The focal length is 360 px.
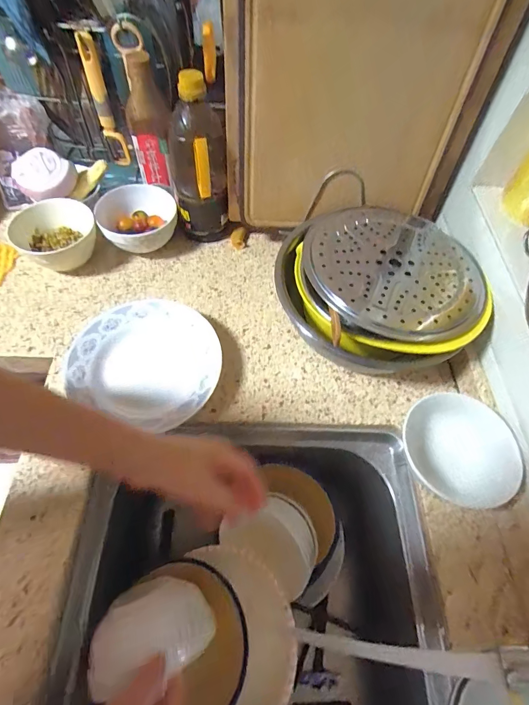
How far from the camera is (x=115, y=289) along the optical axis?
0.593 metres

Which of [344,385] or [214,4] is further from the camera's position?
[214,4]

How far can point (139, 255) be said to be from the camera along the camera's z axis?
2.078 ft

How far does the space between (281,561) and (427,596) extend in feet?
0.587

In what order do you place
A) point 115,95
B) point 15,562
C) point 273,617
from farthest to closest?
point 115,95 → point 273,617 → point 15,562

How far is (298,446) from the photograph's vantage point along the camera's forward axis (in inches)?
20.71

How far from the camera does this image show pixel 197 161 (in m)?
0.535

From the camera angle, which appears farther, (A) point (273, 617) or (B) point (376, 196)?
(B) point (376, 196)

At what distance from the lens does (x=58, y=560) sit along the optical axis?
1.318 ft

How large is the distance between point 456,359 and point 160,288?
0.471 metres

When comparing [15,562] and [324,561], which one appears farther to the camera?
[324,561]

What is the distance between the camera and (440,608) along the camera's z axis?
1.329 ft

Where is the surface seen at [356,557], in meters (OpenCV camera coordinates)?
(0.173, 0.384, 0.688)

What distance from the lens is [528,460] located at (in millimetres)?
433

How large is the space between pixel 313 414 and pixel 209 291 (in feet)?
0.872

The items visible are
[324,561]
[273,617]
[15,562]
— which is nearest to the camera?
[15,562]

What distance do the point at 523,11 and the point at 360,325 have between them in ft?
1.372

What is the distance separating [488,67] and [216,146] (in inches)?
14.80

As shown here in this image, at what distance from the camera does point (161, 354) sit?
1.706 ft

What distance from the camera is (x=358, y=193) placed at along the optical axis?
572mm

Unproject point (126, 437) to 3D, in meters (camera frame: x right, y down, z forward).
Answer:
(-0.128, 0.079, 0.339)

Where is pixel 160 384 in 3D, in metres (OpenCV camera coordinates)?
(-0.142, 0.043, 0.497)

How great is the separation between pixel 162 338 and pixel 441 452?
0.403 meters
